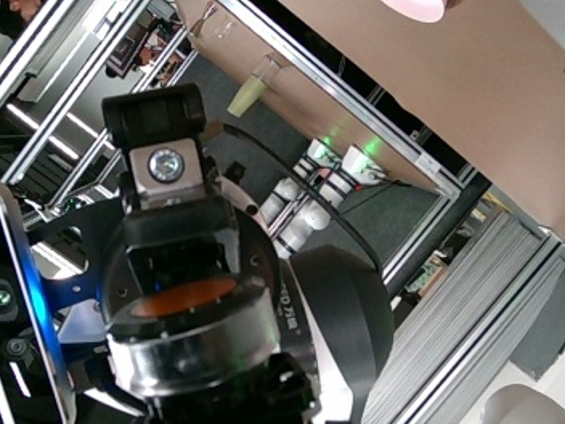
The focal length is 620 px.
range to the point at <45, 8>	126.5 cm
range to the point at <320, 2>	111.7 cm
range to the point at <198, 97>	22.2 cm
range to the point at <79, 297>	28.4 cm
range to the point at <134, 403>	28.6 cm
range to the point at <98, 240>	28.1 cm
